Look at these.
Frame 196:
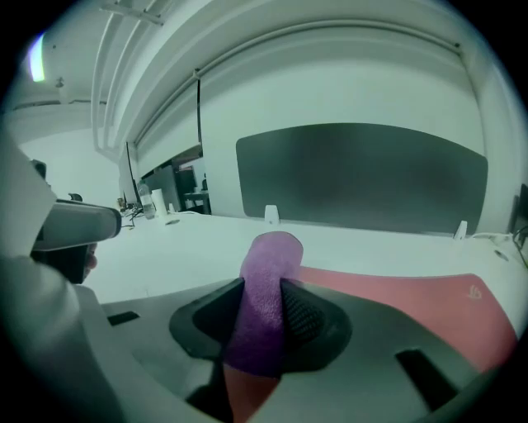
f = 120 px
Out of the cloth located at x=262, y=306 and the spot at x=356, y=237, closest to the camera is the cloth located at x=262, y=306.
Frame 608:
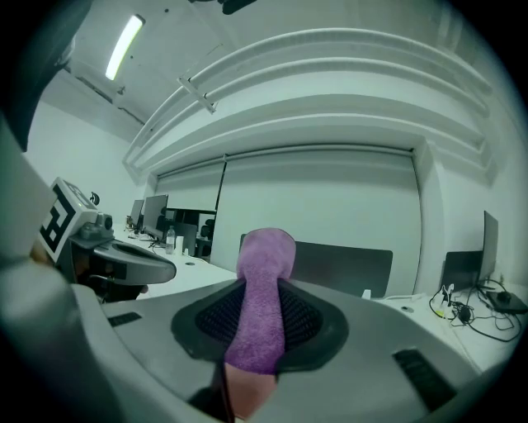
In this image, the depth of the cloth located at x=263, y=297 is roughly 89 millimetres.
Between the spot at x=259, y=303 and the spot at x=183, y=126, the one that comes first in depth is the spot at x=259, y=303.
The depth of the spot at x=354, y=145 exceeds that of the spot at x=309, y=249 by 209 millimetres.
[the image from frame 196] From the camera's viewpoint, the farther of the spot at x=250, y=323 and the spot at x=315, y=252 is the spot at x=315, y=252.
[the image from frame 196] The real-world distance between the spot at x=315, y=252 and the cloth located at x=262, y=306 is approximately 166 millimetres.
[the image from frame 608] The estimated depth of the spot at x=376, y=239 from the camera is 669 millimetres.
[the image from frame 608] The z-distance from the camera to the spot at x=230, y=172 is 1211 millimetres.
